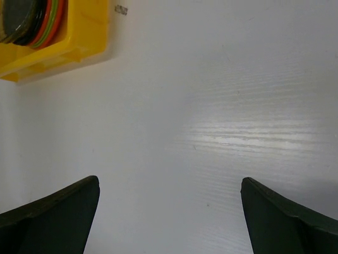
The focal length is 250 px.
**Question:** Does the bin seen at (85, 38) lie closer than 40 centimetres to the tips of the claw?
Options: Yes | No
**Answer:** Yes

